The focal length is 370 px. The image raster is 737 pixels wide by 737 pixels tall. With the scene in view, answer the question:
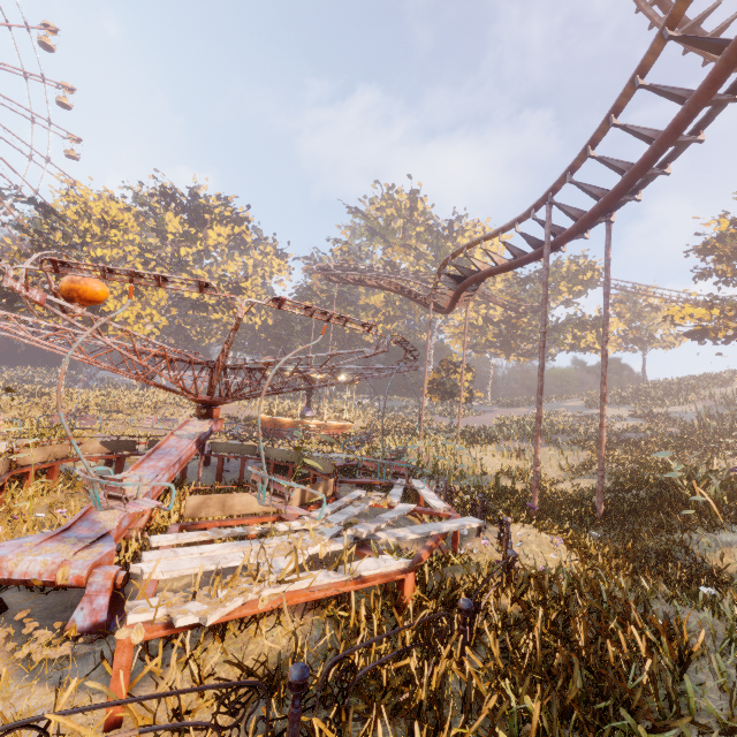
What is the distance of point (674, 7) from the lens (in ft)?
23.4

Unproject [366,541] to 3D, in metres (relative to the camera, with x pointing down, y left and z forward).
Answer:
(2.57, 0.03, 5.47)

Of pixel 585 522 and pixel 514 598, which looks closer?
pixel 514 598

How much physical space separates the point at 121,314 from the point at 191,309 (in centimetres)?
1949

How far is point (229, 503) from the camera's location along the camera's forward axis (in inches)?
235

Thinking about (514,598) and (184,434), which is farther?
(184,434)

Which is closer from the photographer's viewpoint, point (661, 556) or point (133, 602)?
point (133, 602)

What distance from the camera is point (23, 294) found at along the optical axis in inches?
173

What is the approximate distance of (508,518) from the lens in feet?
24.2

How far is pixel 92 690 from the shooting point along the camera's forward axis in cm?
330

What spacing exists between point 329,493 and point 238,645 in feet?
13.2

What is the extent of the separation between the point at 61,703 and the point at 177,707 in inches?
32.7

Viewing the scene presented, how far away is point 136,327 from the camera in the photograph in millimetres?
35562

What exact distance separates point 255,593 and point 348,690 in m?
1.24

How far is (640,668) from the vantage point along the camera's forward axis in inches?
140

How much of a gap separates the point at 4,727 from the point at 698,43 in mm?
12879

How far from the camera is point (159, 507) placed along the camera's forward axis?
4.26 m

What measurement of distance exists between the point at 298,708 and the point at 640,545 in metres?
9.13

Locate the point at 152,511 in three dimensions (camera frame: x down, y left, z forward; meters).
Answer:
(2.49, 3.76, 6.41)

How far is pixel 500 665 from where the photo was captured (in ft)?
12.1

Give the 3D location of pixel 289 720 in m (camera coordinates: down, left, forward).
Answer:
(2.52, 0.57, 2.64)

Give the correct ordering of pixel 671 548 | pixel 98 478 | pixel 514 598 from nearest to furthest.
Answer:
1. pixel 98 478
2. pixel 514 598
3. pixel 671 548

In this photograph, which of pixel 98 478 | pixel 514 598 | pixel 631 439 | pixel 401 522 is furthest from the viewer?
pixel 631 439
